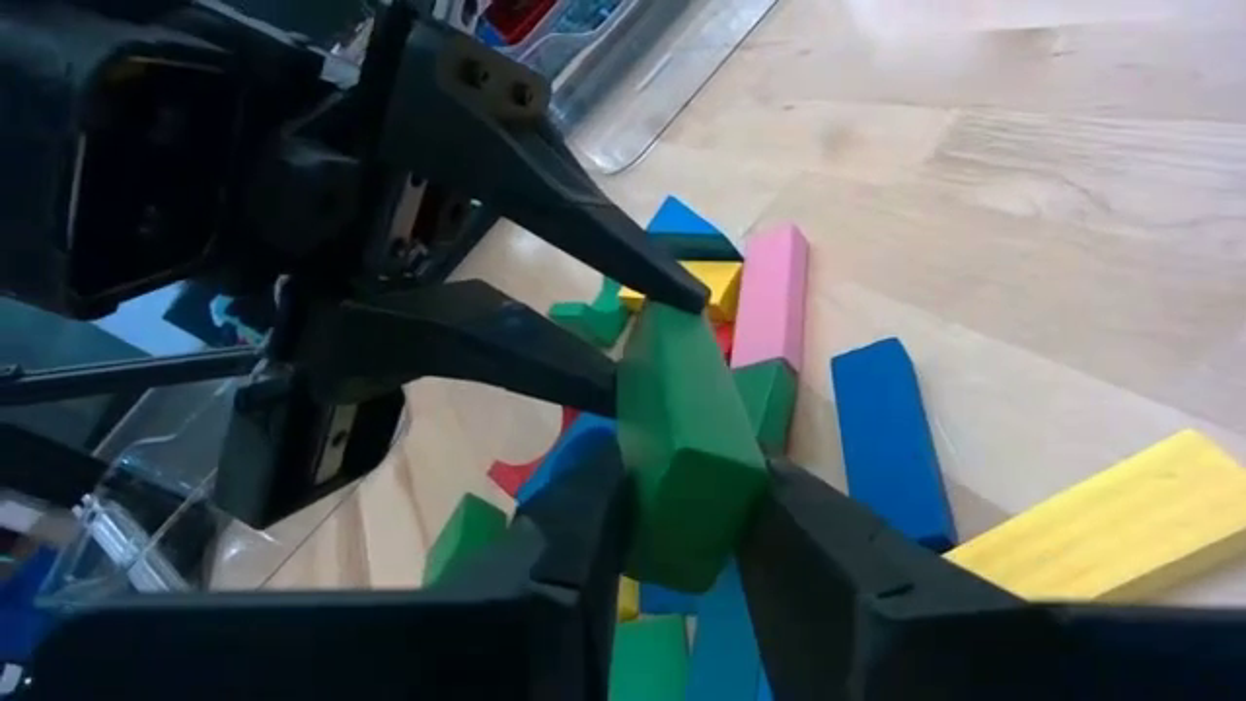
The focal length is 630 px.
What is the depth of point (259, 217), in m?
0.139
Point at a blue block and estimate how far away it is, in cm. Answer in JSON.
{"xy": [884, 429], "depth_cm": 19.7}
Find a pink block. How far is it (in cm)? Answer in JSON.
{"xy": [768, 318], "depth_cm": 25.6}
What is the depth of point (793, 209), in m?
0.307
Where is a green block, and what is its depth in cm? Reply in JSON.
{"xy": [694, 460], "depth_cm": 8.6}
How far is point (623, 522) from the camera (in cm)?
9.1
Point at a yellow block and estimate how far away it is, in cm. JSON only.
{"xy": [1143, 526], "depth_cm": 14.0}
